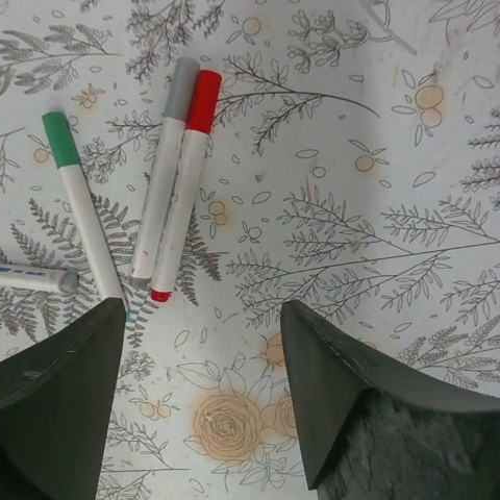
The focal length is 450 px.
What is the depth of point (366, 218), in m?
0.229
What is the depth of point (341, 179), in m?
0.229
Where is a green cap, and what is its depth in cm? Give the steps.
Location: (57, 127)
Endpoints: (52, 111), (69, 165)
Apparent size = √((69 - 52)² + (165 - 111)²) = 57 px
Physical size ≈ 3.0 cm
Depth = focal length × physical size / apparent size = 450 × 3.0 / 57 = 23.7 cm
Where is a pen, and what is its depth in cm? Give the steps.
Location: (201, 115)
Endpoints: (159, 301), (211, 71)
Apparent size = √((211 - 159)² + (301 - 71)²) = 236 px
Physical size ≈ 12.3 cm
Depth = focal length × physical size / apparent size = 450 × 12.3 / 236 = 23.5 cm
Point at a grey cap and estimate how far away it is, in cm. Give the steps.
Location: (185, 72)
Endpoints: (174, 118), (189, 57)
Apparent size = √((189 - 174)² + (118 - 57)²) = 63 px
Physical size ≈ 3.2 cm
Depth = focal length × physical size / apparent size = 450 × 3.2 / 63 = 22.9 cm
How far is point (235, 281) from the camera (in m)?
0.246
